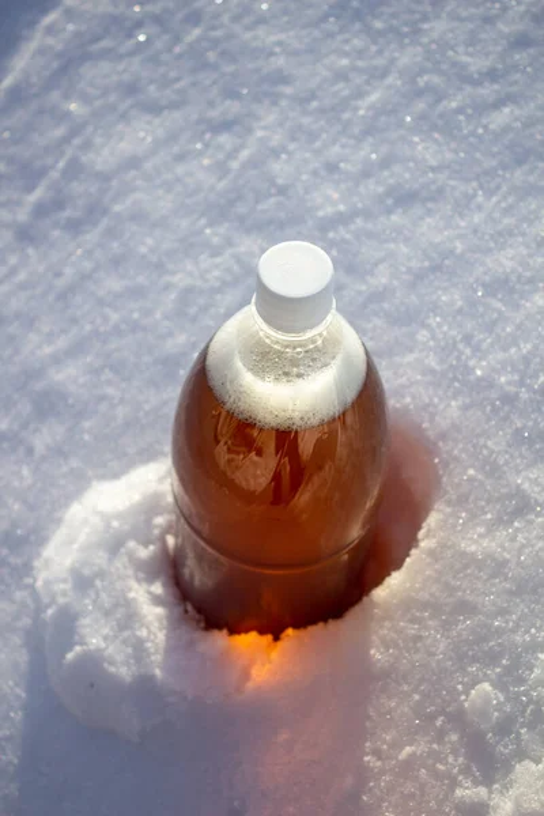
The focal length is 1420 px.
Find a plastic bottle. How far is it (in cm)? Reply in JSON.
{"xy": [279, 456], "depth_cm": 59.3}
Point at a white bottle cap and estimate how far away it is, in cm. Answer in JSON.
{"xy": [294, 287], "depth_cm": 55.8}
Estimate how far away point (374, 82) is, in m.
0.792
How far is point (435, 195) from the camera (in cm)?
75.9
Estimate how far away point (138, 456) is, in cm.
70.6
